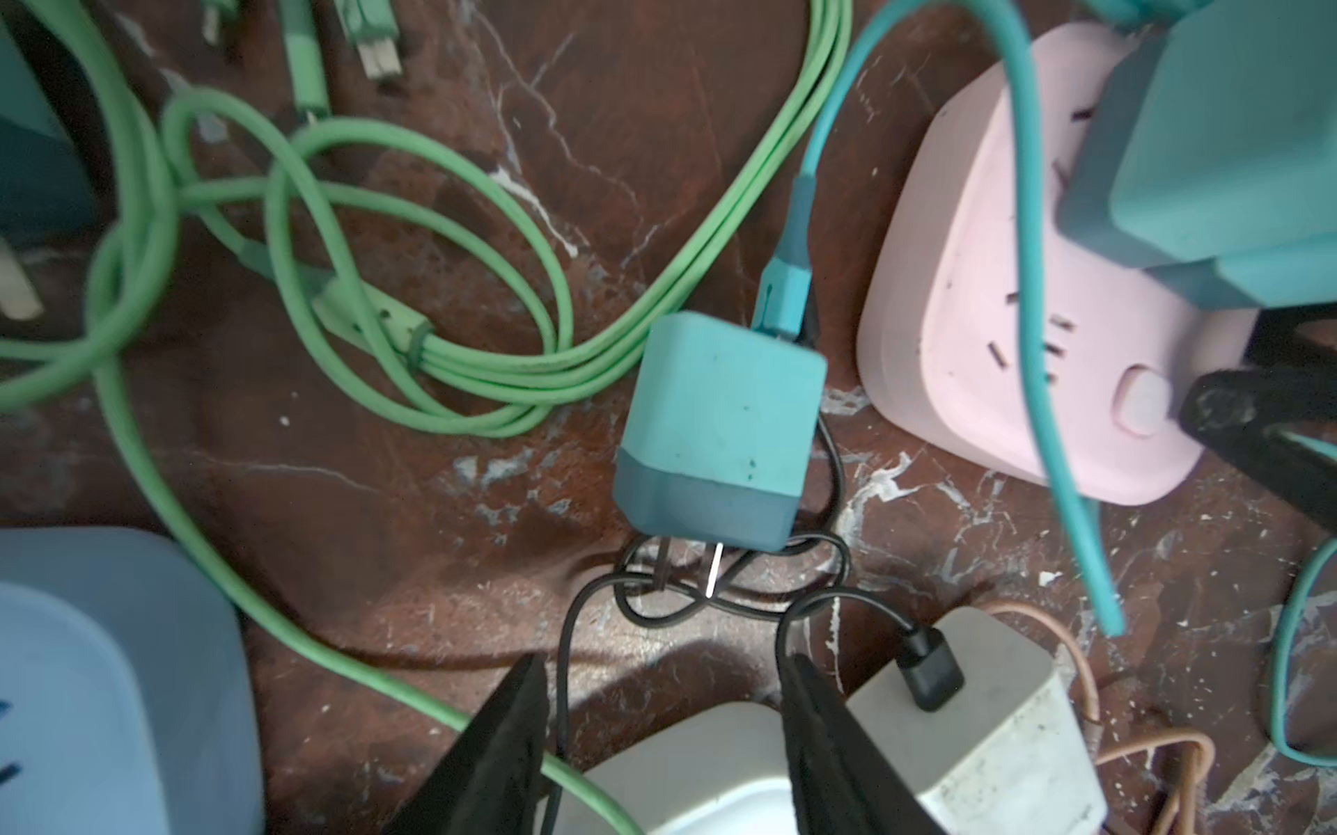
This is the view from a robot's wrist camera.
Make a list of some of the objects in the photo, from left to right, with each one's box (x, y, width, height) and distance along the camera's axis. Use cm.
1. green cable: [0, 0, 852, 730]; 9.4 cm
2. white power adapter: [556, 608, 551, 227]; 12.0 cm
3. teal power adapter: [613, 212, 214, 340]; 10.6 cm
4. pink power strip: [857, 23, 400, 482]; 11.0 cm
5. beige cable: [977, 601, 238, 234]; 17.0 cm

